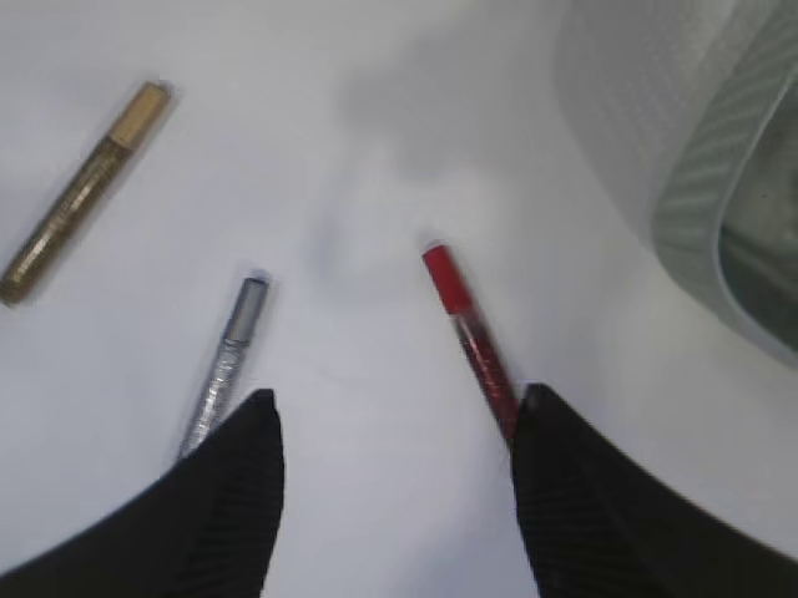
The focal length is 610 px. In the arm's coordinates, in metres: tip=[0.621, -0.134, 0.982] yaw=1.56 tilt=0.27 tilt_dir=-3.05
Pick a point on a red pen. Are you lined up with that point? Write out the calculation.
Red pen: at (473, 343)
Going straight down, the gripper lands at: (399, 268)
Gap right in the picture: about 0.036 m
Gap up in the picture: about -0.036 m
Picture right, in the arm's axes = (cos(yaw), sin(yaw)) = (cos(1.56), sin(1.56)) = (0.011, 1.000)
Picture up, in the arm's axes = (-sin(yaw), cos(yaw)) = (-1.000, 0.011)
Move = gap right * picture right + gap up * picture up = 0.036 * (0.011, 1.000) + (-0.036) * (-1.000, 0.011) = (0.036, 0.036) m
New position = tip + move = (0.621, -0.134) + (0.036, 0.036) = (0.657, -0.098) m
Length of the move = sqrt(0.036^2 + 0.036^2) = 0.051 m
Lined up (within 0.02 m)? 0.051 >= 0.02, so no
